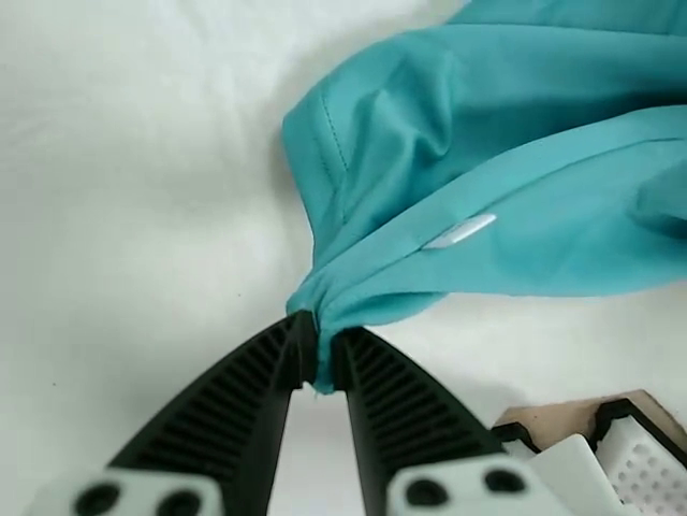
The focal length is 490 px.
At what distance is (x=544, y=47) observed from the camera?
6.20 inches

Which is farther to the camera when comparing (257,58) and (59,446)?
(59,446)

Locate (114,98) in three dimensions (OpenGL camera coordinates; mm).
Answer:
(-81, 57, -183)

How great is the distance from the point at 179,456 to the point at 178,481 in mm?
10

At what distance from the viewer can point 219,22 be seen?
173 mm

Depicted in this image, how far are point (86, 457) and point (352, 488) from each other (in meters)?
0.140

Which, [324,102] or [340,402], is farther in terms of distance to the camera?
[340,402]

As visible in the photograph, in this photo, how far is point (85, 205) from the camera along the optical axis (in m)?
0.200

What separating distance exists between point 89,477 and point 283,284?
0.142 m

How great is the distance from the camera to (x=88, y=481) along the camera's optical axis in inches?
2.87

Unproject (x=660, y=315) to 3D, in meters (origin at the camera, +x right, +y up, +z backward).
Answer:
(0.149, -0.029, -0.223)

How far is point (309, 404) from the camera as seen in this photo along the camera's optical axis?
0.242 meters

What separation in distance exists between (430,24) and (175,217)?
123 millimetres

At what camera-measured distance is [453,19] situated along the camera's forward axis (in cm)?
17.0

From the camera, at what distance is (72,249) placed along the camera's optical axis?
207 mm

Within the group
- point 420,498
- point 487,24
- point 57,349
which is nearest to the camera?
point 420,498

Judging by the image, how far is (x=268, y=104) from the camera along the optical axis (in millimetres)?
184

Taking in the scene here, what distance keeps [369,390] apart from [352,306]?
0.035m

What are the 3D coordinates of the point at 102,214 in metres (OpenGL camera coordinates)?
(-0.094, 0.015, -0.201)

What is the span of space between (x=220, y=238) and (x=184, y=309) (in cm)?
3.9

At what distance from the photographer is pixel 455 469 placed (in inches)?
3.00

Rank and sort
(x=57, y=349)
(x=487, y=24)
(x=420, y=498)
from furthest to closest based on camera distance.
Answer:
(x=57, y=349)
(x=487, y=24)
(x=420, y=498)

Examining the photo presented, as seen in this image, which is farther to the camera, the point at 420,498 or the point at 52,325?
the point at 52,325
